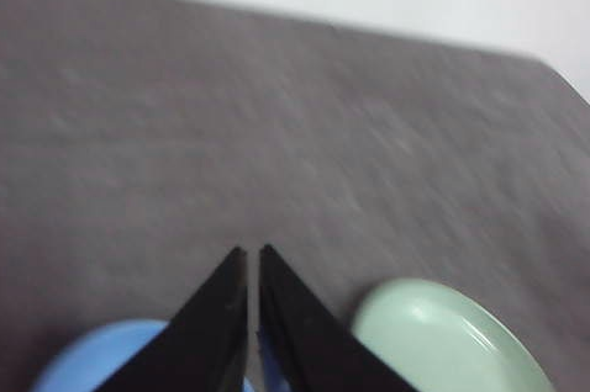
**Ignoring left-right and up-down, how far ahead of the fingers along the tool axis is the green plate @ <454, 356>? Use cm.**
28.7 cm.

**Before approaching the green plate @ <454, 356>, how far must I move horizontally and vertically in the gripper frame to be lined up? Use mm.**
Right by 175 mm / down by 289 mm.

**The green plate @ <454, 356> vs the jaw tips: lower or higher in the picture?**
Lower.

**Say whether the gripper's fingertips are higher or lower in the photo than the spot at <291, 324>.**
Higher.

